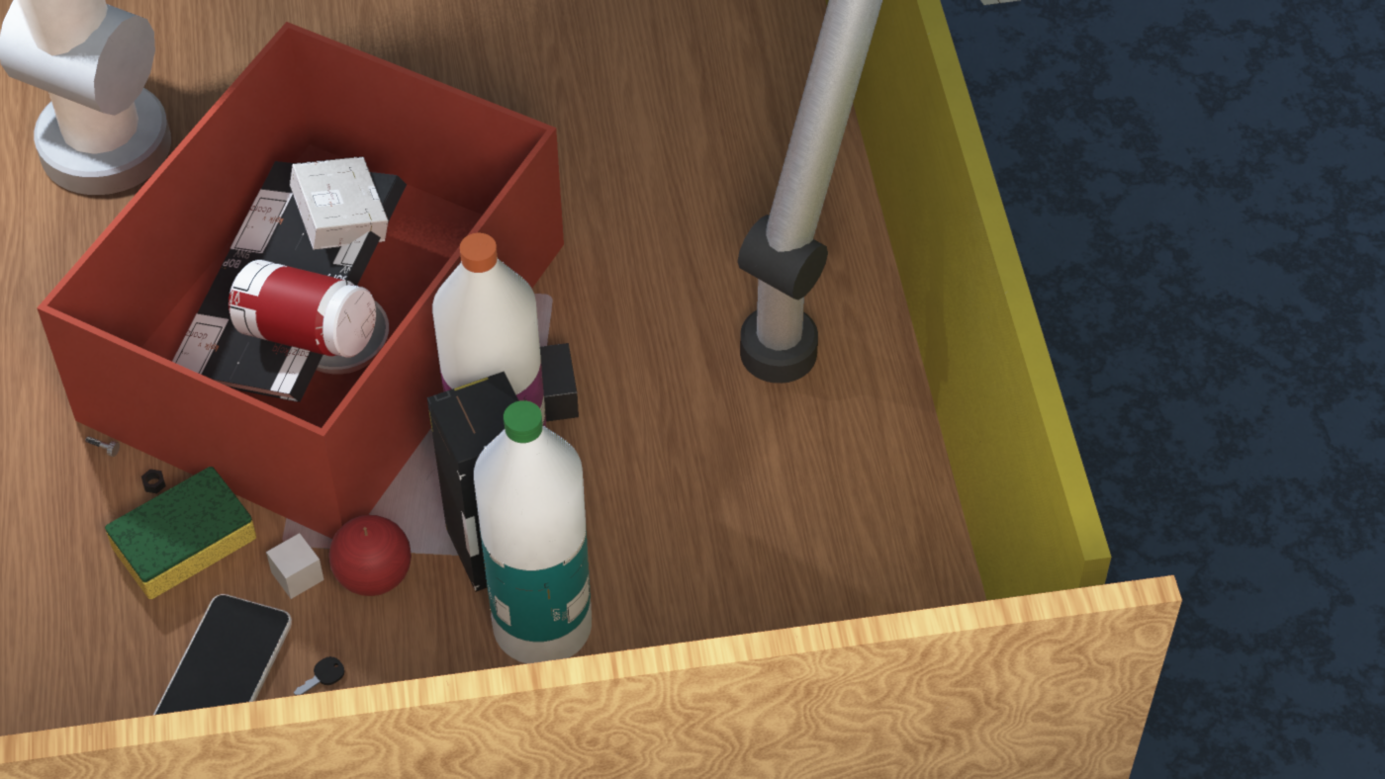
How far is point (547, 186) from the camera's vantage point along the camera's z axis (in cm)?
235.4

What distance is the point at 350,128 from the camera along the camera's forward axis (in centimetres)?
247.2

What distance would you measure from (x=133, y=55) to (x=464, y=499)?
0.628 meters

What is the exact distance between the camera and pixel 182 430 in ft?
7.318

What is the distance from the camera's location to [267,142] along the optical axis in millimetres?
2447

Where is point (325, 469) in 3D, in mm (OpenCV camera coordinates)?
(-318, 69, 2150)

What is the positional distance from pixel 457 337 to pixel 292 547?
26.9cm

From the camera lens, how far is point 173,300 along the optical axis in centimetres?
239.6

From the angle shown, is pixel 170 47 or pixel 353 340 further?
pixel 170 47

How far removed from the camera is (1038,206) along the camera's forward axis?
3.643 m

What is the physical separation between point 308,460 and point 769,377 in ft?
1.488

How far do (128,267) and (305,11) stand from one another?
47.2 cm

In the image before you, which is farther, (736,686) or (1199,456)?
(1199,456)

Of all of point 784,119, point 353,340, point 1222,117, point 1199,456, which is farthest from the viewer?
point 1222,117

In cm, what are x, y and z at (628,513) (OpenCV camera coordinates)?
(-5.8, 11.3, 226.5)

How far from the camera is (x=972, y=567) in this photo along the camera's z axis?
2.229m

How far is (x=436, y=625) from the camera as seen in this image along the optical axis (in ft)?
7.198
